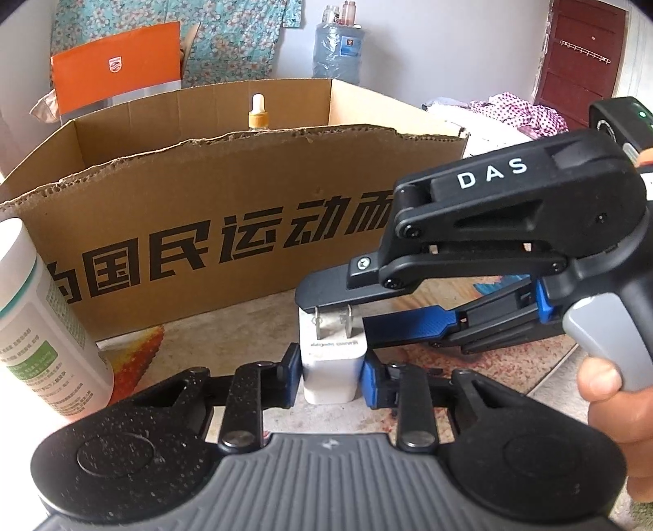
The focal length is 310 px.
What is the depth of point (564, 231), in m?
0.08
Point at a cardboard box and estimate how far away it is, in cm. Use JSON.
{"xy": [157, 214], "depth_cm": 13.1}
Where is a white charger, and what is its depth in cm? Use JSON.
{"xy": [332, 338], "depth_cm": 12.7}
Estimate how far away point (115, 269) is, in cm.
13.7
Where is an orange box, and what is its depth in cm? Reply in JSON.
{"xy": [141, 58], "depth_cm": 63.1}
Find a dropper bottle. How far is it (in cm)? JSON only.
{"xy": [259, 122], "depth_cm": 27.8}
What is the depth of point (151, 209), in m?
0.13
